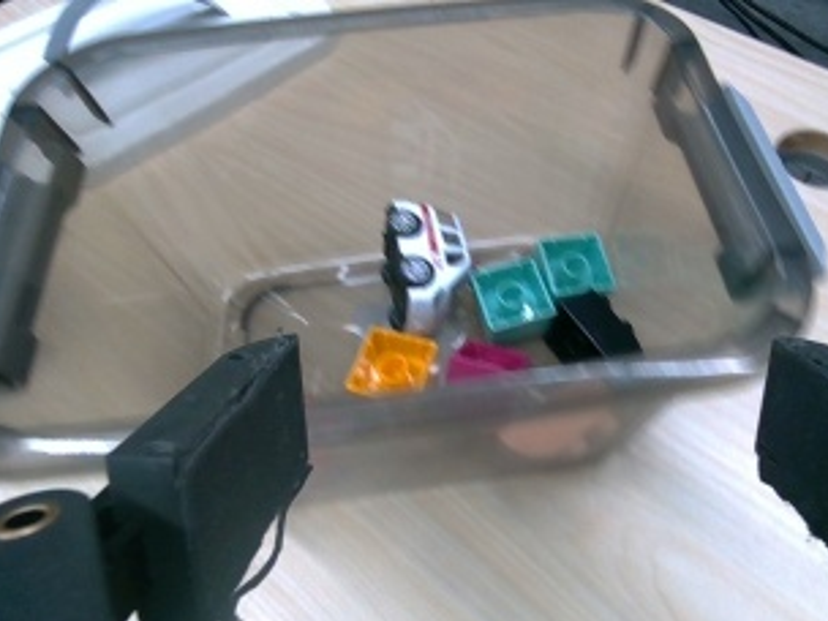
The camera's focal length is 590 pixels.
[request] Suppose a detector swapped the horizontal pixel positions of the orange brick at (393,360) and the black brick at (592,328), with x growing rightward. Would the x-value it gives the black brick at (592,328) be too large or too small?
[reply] Too small.
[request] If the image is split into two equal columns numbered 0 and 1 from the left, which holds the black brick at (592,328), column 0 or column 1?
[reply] Column 1.
